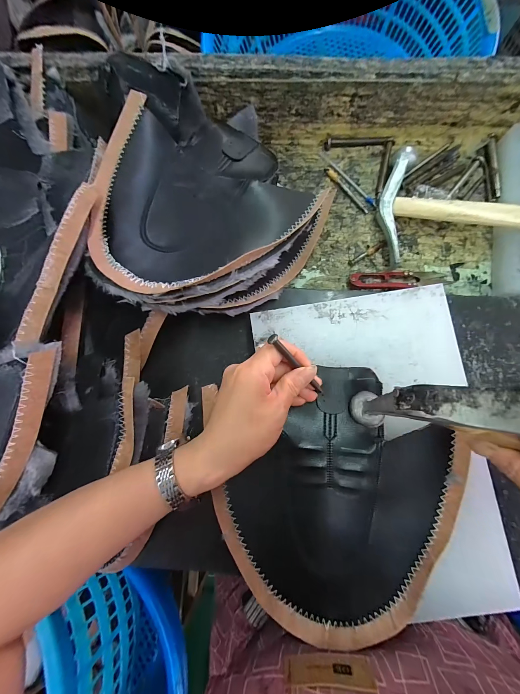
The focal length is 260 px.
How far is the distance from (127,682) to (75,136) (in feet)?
2.568

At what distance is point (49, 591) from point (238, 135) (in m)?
0.441

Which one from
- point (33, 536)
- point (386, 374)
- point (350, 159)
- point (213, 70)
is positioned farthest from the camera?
point (350, 159)

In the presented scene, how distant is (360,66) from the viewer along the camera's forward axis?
0.274 metres

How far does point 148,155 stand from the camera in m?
0.281

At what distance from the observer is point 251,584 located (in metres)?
0.228

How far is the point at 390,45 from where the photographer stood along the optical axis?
595mm

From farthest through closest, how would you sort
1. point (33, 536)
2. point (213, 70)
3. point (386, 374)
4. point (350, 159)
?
point (350, 159) → point (213, 70) → point (386, 374) → point (33, 536)

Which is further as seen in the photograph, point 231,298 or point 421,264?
point 421,264

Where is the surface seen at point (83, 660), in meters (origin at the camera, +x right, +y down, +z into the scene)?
(-0.218, 0.387, 0.319)

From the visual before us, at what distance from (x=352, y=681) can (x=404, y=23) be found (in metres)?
1.052

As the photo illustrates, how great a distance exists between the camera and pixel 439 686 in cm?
17.0

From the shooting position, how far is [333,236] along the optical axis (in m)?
0.331

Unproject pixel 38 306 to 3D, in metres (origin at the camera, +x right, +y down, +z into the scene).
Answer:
(-0.179, -0.033, 0.208)

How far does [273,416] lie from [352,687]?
0.182 metres

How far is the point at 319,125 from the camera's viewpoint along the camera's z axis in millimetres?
329

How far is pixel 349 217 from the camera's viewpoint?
332mm

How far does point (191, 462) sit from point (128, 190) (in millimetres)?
281

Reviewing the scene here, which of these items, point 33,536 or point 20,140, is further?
point 20,140

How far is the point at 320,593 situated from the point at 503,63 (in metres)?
0.541

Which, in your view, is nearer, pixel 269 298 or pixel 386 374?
pixel 386 374

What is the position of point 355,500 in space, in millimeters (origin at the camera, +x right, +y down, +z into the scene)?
(88, 142, 237)

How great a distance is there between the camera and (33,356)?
0.201 m
